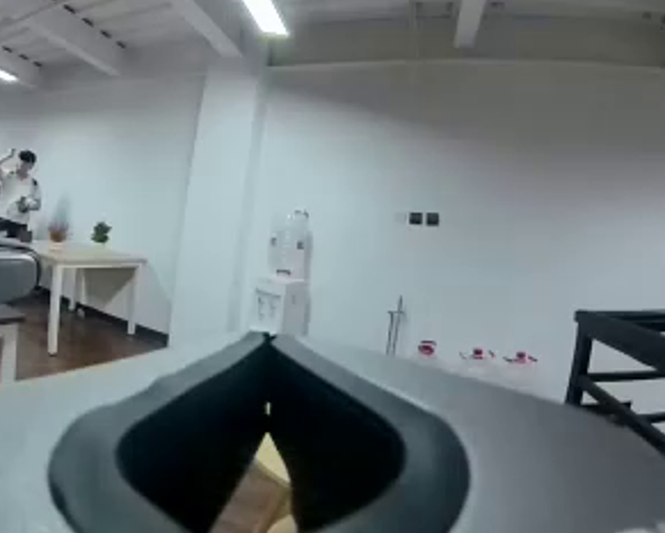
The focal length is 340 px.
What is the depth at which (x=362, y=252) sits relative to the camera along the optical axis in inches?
98.45

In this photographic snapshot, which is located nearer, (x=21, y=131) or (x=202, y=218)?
(x=202, y=218)

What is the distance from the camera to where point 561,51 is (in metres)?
2.029

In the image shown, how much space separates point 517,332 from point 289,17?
2.865 meters

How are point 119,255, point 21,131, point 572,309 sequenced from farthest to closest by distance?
point 21,131, point 119,255, point 572,309

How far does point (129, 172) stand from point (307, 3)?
2.251 meters

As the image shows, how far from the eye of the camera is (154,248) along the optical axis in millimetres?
2830

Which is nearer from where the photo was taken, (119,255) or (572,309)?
(572,309)

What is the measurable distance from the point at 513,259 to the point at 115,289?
3335 millimetres

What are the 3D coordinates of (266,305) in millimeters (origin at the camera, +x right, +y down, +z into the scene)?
(-433, 267, 2325)

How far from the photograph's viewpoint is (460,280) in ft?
7.818

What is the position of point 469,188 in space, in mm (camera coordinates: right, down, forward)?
(954, -497, 2322)

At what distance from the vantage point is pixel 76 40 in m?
2.159

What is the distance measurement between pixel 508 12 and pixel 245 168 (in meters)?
2.316

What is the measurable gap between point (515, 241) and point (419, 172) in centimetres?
79.9

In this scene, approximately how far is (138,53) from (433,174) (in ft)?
10.340

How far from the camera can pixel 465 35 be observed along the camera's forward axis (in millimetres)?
1994

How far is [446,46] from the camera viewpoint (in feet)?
7.162

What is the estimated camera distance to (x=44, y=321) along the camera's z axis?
2.524 metres

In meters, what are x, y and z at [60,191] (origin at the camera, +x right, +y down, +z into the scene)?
(-2.996, -0.685, 3.042)

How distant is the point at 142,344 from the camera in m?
2.728

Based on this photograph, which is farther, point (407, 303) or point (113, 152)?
point (113, 152)

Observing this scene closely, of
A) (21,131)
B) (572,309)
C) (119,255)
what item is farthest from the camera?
(21,131)
